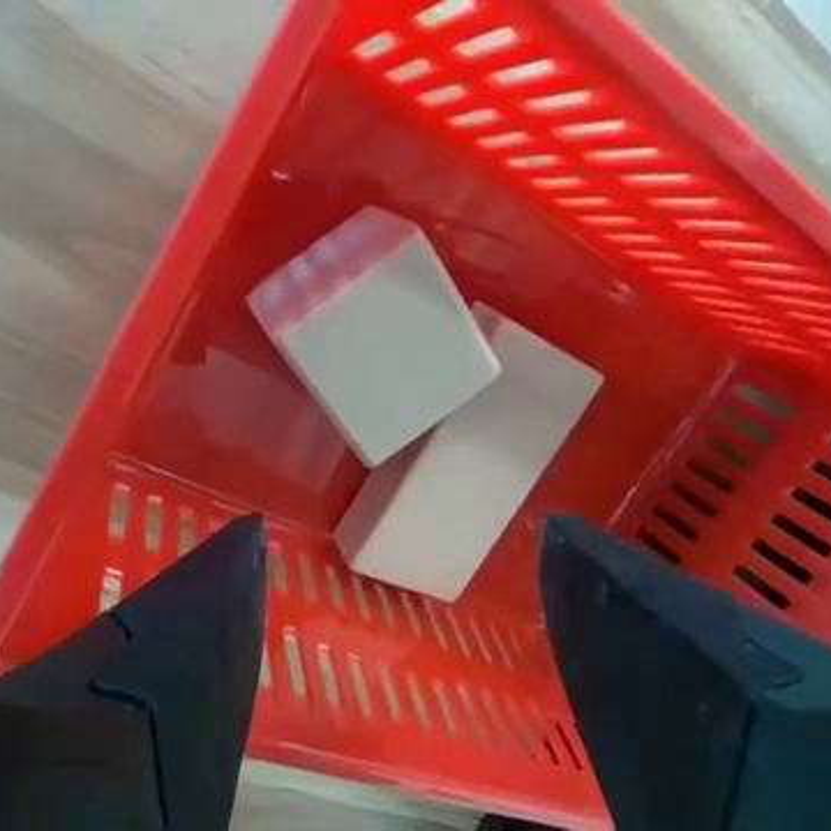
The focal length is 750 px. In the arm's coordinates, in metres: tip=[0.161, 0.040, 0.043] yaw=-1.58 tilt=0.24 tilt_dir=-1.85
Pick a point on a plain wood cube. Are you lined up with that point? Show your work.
Plain wood cube: pixel (363, 315)
Spot straight below the gripper: (372, 469)
Error right in the image ~ -0.002 m
Error up in the image ~ 0.028 m
Image right, in the arm's axes = (cos(yaw), sin(yaw)) = (cos(-1.58), sin(-1.58)) = (-0.009, -1.000)
Image up, in the arm's axes = (-sin(yaw), cos(yaw)) = (1.000, -0.009)
Move = error right * image right + error up * image up = -0.002 * (-0.009, -1.000) + 0.028 * (1.000, -0.009) = (0.028, 0.002) m
New position = tip + move = (0.161, 0.040) + (0.028, 0.002) = (0.189, 0.042) m
Length of the move = sqrt(0.028**2 + 0.002**2) = 0.028 m
Lined up (within 0.02 m)? 0.028 >= 0.02, so no
